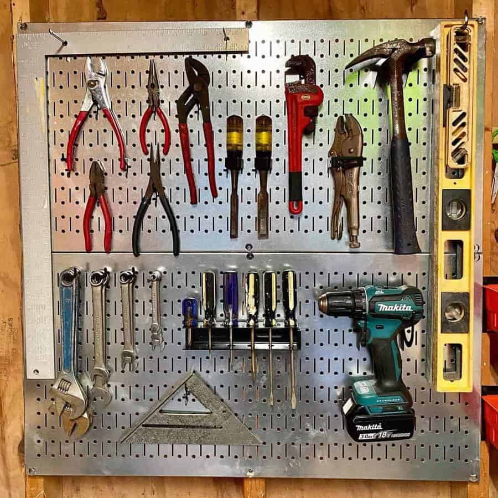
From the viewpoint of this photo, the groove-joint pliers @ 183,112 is 46 inches away.
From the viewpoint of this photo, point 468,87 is 44 inches away.
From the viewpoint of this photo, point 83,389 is 48 inches away.
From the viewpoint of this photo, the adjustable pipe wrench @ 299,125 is 46 inches away.
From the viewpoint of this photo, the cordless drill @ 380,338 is 46 inches away.
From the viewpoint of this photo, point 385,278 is 47 inches away.
